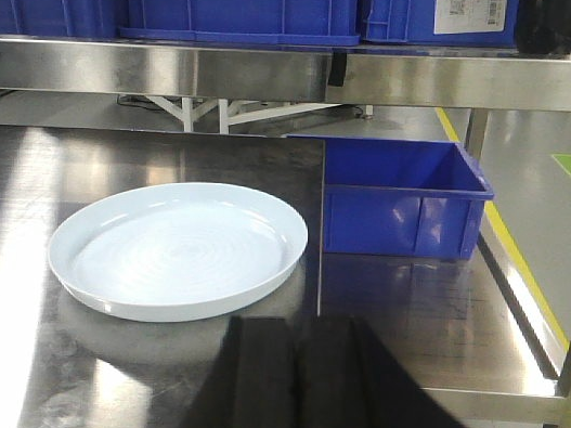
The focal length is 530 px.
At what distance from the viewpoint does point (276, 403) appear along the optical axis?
0.280ft

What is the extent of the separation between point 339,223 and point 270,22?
19.40 inches

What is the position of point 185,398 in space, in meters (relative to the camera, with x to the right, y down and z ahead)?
(-0.051, 0.095, 0.280)

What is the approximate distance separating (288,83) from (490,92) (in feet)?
0.752

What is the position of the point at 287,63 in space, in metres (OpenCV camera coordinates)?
(0.003, -0.172, 0.607)

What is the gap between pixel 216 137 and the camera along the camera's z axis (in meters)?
0.645

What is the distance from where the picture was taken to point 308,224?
0.442m

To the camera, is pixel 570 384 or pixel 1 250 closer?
pixel 1 250

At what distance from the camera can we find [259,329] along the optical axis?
0.347 feet

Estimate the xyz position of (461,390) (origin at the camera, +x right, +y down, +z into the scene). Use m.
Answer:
(0.282, 0.283, 0.864)

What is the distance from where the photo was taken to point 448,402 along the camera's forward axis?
85.3 cm

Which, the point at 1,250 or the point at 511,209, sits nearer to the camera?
the point at 1,250

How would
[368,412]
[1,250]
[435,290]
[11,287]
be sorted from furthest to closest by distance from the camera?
[435,290] → [1,250] → [11,287] → [368,412]

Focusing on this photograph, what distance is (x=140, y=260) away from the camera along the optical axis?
15.42 inches

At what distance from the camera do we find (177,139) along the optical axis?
0.633 m

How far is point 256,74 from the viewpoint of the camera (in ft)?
2.022

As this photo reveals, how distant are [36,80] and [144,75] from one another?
5.25 inches

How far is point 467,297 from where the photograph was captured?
3.457 feet

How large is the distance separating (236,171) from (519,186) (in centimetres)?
169.0

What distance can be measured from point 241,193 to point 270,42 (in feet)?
1.205

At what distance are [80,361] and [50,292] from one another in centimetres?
7.6

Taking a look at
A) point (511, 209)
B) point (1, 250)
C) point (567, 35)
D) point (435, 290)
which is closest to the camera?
point (1, 250)
